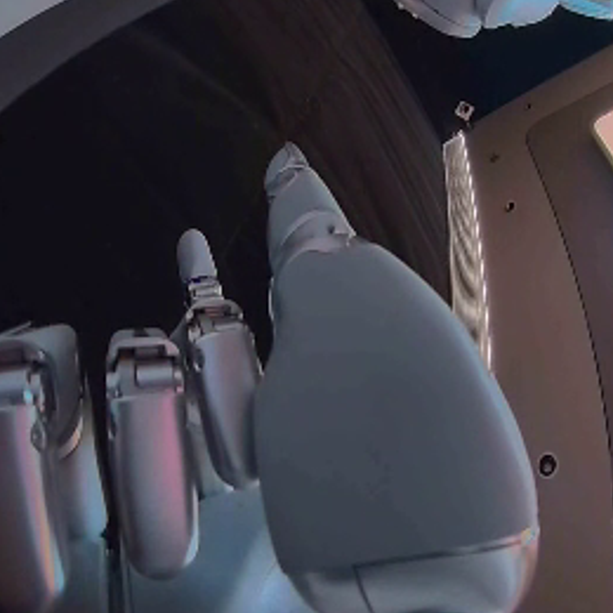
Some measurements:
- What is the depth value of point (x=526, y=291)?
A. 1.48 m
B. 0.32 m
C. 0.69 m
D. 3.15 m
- A. 1.48 m
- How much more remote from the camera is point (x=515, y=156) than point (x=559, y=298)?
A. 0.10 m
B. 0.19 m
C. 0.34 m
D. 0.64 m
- D. 0.64 m
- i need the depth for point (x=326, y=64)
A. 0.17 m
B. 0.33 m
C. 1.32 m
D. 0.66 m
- C. 1.32 m
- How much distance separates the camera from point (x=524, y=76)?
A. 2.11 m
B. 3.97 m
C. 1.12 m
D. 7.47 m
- A. 2.11 m
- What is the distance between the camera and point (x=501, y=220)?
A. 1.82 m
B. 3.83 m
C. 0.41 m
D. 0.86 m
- A. 1.82 m
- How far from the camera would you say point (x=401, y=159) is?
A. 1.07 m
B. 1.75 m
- B. 1.75 m
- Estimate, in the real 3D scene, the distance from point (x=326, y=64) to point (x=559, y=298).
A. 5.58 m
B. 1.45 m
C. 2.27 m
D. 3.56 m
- B. 1.45 m
